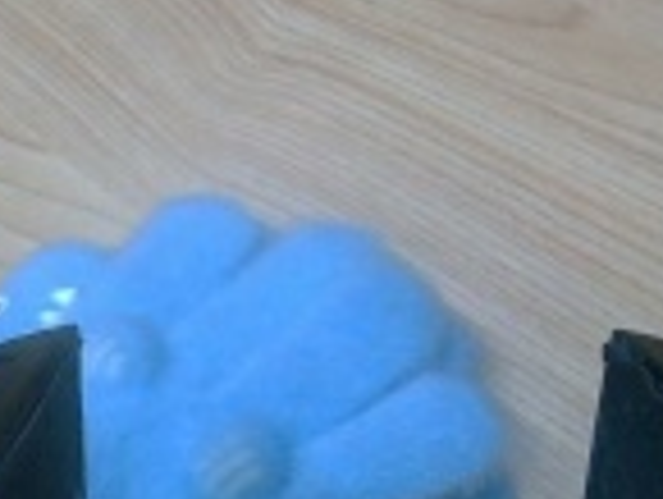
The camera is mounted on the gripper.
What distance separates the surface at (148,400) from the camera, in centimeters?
15.1 centimeters
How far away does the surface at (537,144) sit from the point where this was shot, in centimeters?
19.9 centimeters
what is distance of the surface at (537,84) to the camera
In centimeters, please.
20.8 centimeters
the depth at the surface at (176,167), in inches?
8.0 inches
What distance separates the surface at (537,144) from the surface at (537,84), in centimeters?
1.6 centimeters
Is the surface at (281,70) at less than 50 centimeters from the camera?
yes
